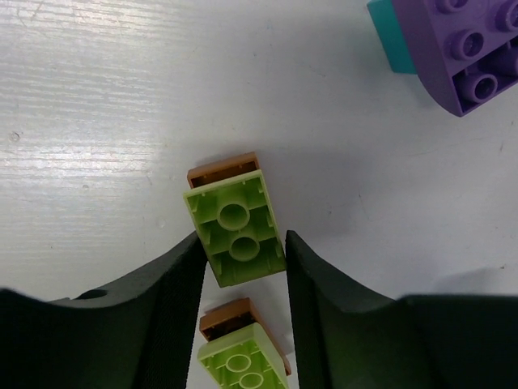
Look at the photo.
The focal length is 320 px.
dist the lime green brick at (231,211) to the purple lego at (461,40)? approx 9.6cm
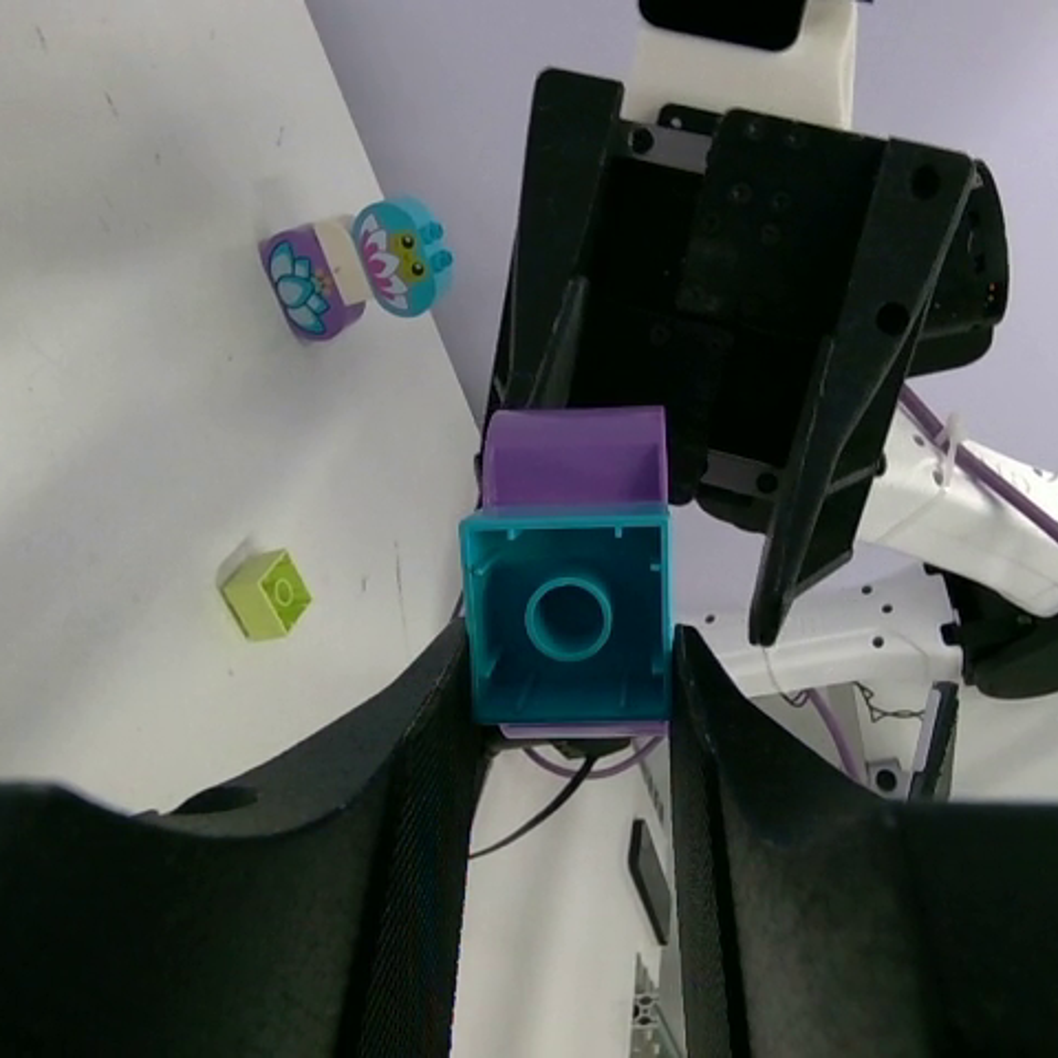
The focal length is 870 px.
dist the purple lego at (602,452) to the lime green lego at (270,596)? approx 31.5cm
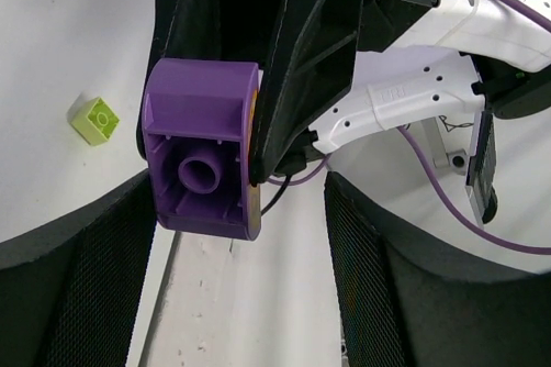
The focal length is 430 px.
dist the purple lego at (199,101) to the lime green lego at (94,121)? approx 30.4cm
